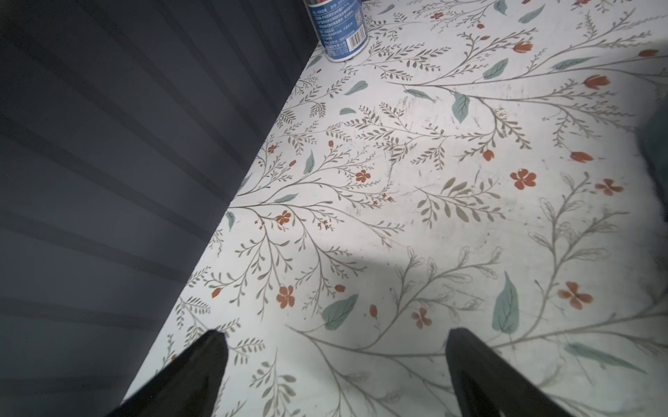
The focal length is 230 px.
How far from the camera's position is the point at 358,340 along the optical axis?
0.547 feet

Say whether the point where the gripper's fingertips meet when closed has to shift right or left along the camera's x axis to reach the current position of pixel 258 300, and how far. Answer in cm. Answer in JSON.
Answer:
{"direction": "left", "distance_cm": 6.8}

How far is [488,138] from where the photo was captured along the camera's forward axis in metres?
0.20

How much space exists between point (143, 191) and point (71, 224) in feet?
0.20

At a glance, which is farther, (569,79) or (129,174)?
(129,174)

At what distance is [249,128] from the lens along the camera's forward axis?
14.40 inches

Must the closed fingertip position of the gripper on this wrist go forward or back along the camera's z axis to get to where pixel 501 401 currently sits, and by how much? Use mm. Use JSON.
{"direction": "back", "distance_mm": 29}

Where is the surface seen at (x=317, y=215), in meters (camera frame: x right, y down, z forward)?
(-0.016, 0.007, 0.230)

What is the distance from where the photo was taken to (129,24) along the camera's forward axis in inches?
8.85

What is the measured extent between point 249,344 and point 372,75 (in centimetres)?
31.2

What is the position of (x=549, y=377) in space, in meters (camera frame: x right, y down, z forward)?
(0.116, 0.086, 0.125)

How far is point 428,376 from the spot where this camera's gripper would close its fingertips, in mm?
89

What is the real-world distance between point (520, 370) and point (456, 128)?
17.9 cm

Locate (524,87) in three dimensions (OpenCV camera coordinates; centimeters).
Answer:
(17.4, -10.3, 21.3)

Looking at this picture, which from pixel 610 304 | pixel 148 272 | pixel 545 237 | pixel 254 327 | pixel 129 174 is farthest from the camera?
pixel 148 272

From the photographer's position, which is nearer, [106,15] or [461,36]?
[106,15]

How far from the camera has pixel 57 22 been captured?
186 mm

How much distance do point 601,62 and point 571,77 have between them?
2.4 cm

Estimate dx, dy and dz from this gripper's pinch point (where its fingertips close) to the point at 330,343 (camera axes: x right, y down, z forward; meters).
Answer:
(-0.003, 0.043, 0.077)

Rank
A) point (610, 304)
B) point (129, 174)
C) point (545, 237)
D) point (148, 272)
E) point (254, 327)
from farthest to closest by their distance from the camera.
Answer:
point (148, 272) > point (129, 174) > point (254, 327) > point (545, 237) > point (610, 304)

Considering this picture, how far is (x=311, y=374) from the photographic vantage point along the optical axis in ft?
0.55

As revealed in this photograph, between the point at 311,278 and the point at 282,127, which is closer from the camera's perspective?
the point at 311,278

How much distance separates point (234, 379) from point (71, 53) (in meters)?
0.29

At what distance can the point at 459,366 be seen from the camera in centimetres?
8.7

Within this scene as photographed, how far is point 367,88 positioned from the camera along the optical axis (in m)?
0.29

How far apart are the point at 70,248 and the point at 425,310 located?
307mm

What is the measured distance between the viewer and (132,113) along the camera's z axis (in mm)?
236
